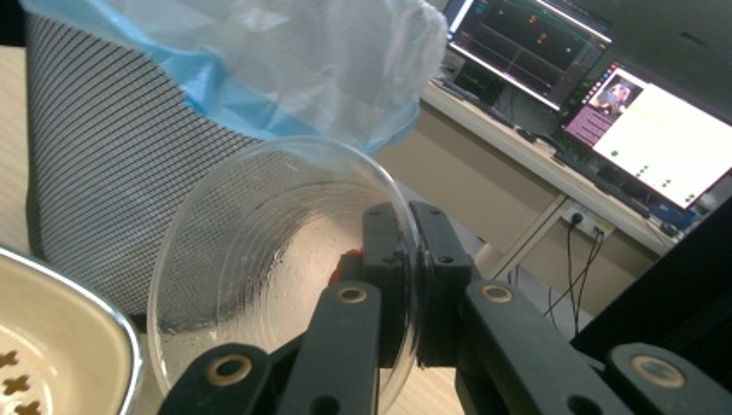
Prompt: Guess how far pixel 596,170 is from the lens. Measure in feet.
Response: 5.2 ft

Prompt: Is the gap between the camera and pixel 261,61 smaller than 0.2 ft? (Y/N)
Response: N

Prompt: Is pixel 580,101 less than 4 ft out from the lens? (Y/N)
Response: N

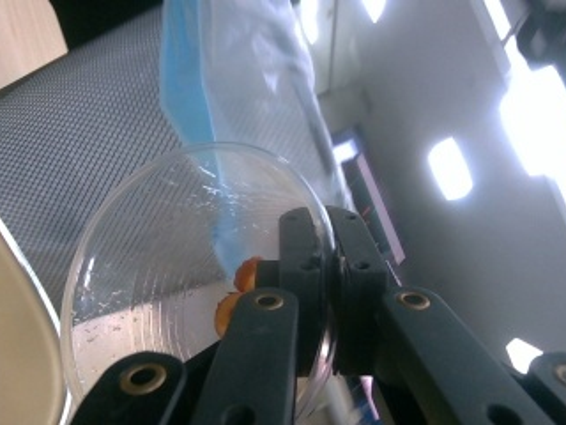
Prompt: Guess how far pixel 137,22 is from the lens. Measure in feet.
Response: 0.8 ft

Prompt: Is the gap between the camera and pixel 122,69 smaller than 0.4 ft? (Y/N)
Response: N

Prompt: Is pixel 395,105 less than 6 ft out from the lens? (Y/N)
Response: N

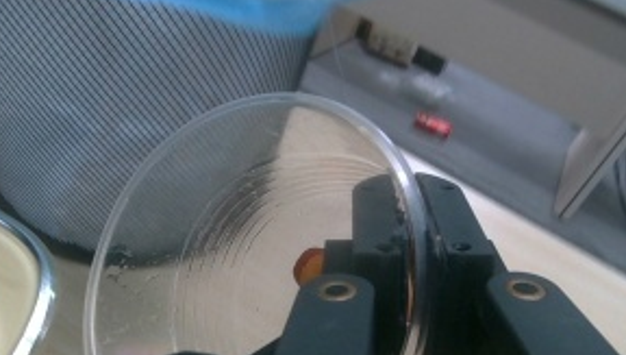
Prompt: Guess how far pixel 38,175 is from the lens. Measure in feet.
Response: 0.8 ft

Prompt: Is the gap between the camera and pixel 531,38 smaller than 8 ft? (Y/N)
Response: Y

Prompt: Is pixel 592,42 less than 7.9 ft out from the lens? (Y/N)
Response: Y

